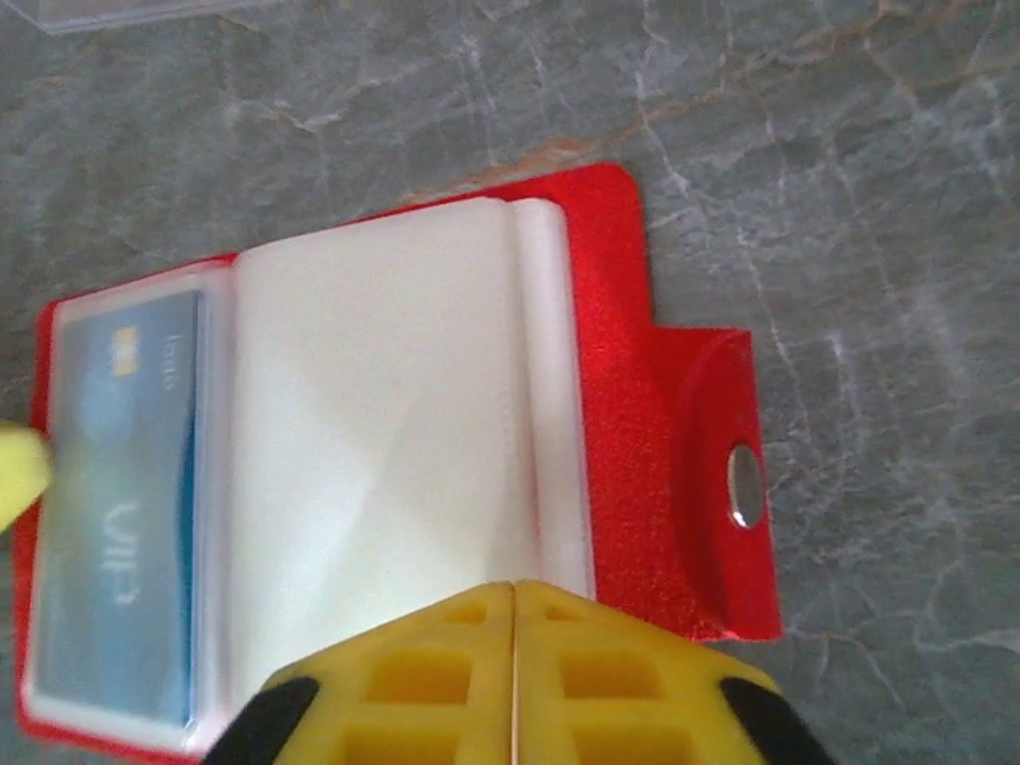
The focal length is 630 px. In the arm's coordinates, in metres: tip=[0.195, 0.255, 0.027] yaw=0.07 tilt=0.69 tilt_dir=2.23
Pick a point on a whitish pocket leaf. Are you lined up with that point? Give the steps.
Whitish pocket leaf: pixel (384, 432)
Going straight down, the gripper lands at: (554, 591)
Offset right in the image ≈ -0.026 m
Offset up in the image ≈ 0.027 m
Image right, in the arm's axes = (cos(yaw), sin(yaw)) = (cos(0.07), sin(0.07)) = (0.998, 0.070)
Image up, in the arm's axes = (-sin(yaw), cos(yaw)) = (-0.070, 0.998)
Move = offset right · image right + offset up · image up = -0.026 · (0.998, 0.070) + 0.027 · (-0.070, 0.998) = (-0.028, 0.025) m
New position = tip + move = (0.195, 0.255) + (-0.028, 0.025) = (0.167, 0.280) m
Distance to move = √((-0.028)² + 0.025²) = 0.038 m
Lined up (within 0.02 m)? 0.038 ≥ 0.02, so no
